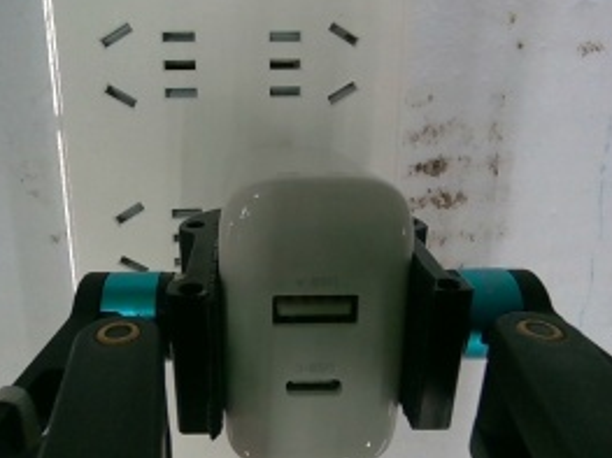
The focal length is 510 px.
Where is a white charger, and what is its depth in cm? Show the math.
Position in the image: (315, 233)
Edge pixels: (226, 320), (403, 320)
Apparent size = 403 − 226 = 177 px
True size ≈ 3.1 cm
Depth = focal length × true size ÷ apparent size = 510 × 3.1 ÷ 177 = 8.9 cm
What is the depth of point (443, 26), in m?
0.149
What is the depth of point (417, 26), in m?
0.149
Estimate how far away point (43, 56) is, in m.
0.142
